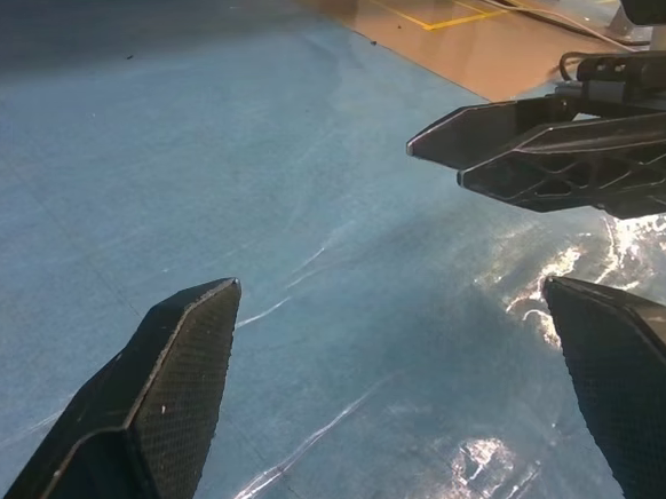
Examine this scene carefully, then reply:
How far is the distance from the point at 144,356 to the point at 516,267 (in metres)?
0.202

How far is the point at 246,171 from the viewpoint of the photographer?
0.255 m

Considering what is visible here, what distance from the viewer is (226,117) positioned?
0.968ft

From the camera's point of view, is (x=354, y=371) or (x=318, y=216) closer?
(x=354, y=371)

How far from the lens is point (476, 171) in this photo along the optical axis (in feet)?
0.468

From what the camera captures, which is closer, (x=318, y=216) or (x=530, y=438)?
(x=530, y=438)

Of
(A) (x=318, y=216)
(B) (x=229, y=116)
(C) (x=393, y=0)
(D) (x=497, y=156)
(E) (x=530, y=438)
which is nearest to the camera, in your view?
(D) (x=497, y=156)

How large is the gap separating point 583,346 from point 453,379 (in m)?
0.096

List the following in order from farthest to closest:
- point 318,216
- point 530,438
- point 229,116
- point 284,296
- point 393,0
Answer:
point 393,0
point 229,116
point 318,216
point 284,296
point 530,438

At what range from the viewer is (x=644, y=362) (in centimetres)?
6.9

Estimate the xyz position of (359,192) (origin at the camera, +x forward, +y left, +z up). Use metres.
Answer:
(0.254, -0.015, 0.032)

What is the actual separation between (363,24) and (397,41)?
0.047 m

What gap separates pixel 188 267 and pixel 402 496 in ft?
0.406

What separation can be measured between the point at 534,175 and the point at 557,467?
0.103m

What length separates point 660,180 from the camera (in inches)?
5.46

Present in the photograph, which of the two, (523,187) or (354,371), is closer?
(523,187)

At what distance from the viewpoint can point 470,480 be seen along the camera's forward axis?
150mm

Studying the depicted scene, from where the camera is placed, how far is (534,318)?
0.676 feet

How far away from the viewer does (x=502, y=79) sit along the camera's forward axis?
1.352 ft

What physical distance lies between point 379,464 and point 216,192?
15.4cm

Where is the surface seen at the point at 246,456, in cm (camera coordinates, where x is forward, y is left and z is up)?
(14.6, 2.8, -6.7)

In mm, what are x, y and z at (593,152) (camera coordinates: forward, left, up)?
(133, -77, 29)

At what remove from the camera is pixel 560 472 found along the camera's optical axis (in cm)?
15.5
